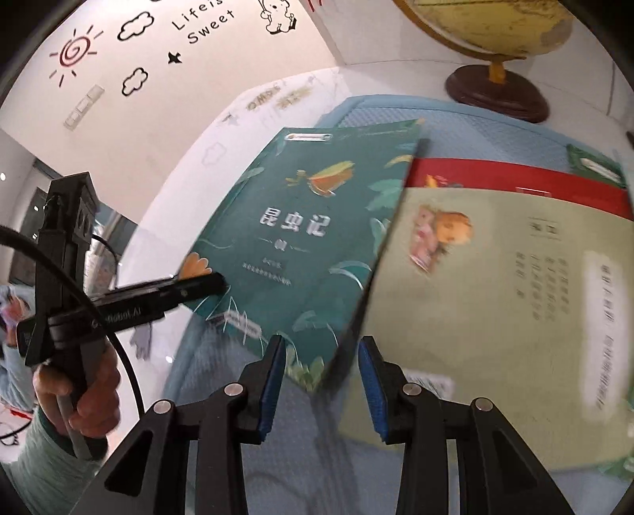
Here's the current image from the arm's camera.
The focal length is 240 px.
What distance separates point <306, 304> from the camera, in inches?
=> It's 6.0 in away.
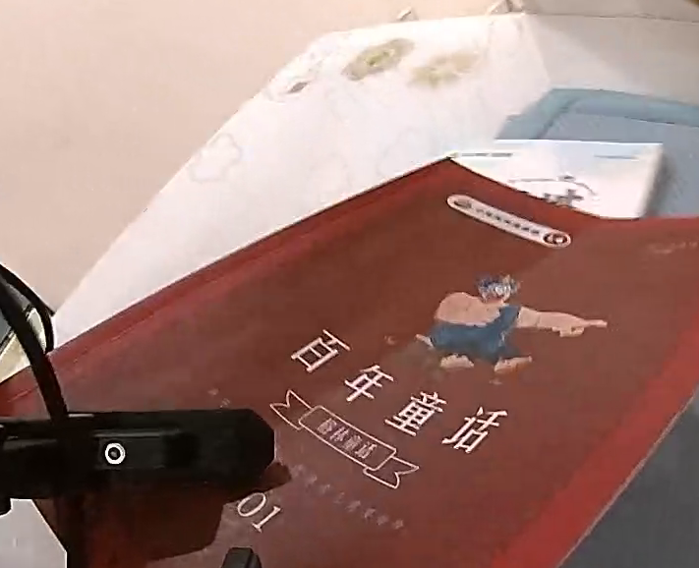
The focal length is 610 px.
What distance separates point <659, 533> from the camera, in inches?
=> It's 8.0 in away.
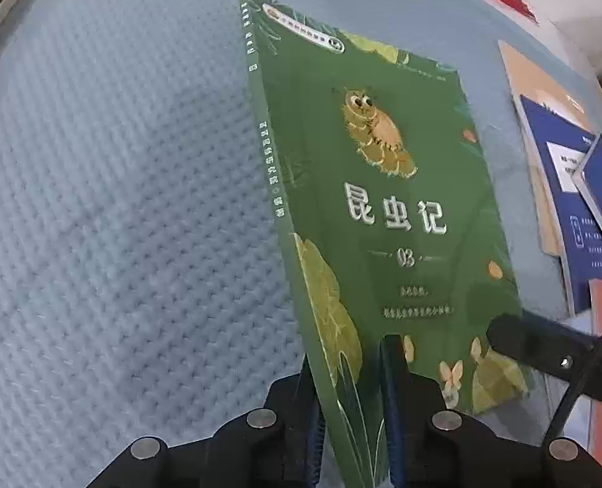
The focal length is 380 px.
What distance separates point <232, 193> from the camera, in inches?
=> It's 6.0 in away.
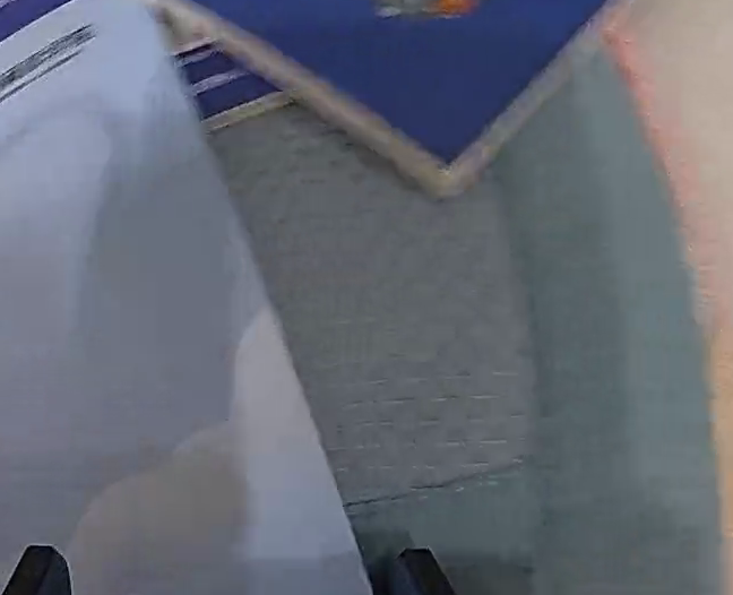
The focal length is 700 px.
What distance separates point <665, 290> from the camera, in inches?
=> It's 5.2 in away.
